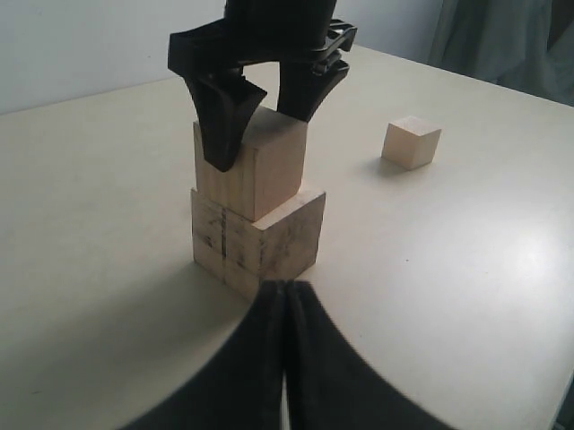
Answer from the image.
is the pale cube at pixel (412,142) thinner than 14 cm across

yep

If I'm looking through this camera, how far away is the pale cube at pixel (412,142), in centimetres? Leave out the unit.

55

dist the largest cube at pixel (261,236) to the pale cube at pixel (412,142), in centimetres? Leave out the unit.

30

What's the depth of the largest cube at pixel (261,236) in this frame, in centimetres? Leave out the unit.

32

